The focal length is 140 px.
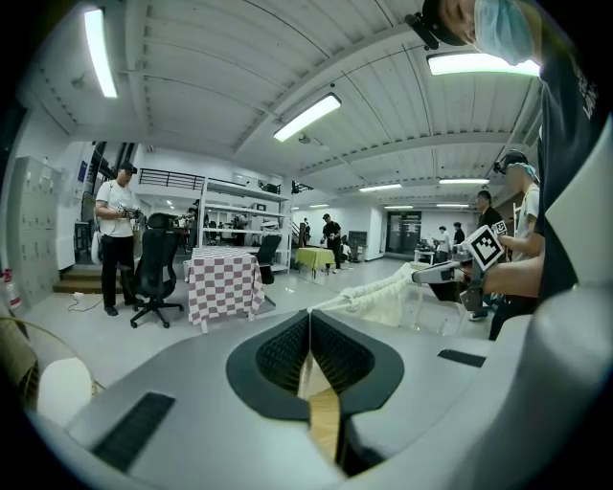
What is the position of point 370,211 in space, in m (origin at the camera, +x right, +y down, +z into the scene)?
(2.331, -1.082, 5.050)

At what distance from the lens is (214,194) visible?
22.107 ft

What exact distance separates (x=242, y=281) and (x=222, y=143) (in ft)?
10.162

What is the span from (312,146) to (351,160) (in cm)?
90.7

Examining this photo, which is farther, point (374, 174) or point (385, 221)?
point (385, 221)

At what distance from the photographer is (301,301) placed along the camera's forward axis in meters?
2.131

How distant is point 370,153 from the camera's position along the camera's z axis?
261.1cm

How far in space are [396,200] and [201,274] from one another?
20.374 ft

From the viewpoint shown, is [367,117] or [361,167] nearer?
[367,117]

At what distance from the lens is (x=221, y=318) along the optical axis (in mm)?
1400

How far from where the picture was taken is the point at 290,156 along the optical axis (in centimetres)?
324.9

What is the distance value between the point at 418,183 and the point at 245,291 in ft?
16.232

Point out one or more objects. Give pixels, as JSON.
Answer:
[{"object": "bag", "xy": [383, 300]}]

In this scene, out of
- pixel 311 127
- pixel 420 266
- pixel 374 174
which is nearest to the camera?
pixel 420 266

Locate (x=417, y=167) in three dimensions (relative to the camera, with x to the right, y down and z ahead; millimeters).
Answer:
(2742, -1831, 2864)

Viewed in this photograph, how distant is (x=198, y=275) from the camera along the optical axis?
105.8cm

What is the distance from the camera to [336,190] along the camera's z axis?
5.121 metres

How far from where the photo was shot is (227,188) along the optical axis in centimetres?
253.3
